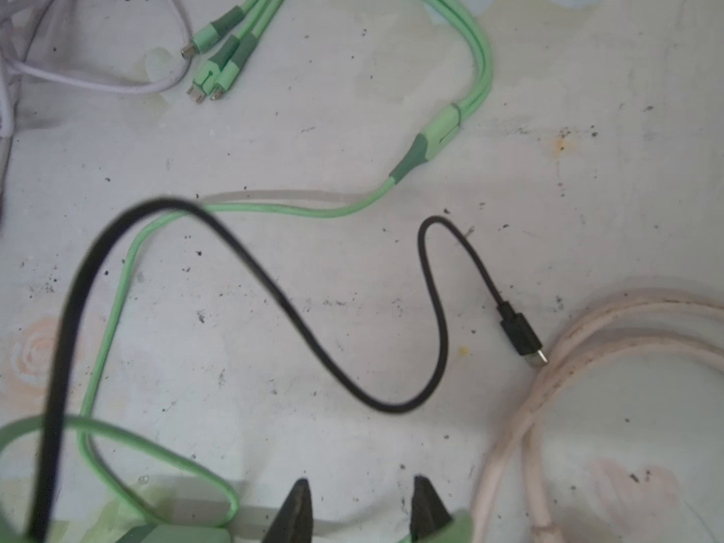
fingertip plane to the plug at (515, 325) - 66 millimetres
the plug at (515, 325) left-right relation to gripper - right
